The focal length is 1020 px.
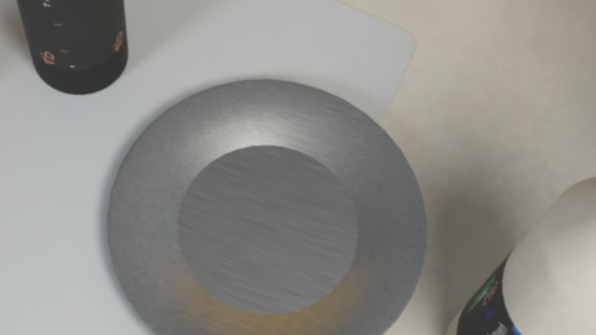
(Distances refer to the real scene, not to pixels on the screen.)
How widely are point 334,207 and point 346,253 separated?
1.51 inches

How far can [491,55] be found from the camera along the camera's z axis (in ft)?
2.85

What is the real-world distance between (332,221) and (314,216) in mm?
14

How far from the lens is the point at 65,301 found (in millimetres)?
742

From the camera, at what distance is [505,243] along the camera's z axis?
2.618 ft

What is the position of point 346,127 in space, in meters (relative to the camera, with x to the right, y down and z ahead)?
(0.038, -0.032, 0.807)

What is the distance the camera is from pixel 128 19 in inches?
33.22

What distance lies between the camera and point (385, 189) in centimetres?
79.0

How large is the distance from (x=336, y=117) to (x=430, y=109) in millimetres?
85

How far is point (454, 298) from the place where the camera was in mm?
775

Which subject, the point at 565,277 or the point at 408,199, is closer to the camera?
the point at 565,277

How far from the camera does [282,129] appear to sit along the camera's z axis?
2.648 ft

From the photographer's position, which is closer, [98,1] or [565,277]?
[565,277]

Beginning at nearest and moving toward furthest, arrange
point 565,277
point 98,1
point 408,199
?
1. point 565,277
2. point 98,1
3. point 408,199

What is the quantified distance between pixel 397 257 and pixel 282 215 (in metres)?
0.09

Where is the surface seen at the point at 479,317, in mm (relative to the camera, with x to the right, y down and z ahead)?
(118, 98, 663)

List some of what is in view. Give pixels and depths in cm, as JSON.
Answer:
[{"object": "plate", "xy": [266, 226], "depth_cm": 77.7}]

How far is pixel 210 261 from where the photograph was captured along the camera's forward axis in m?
0.76
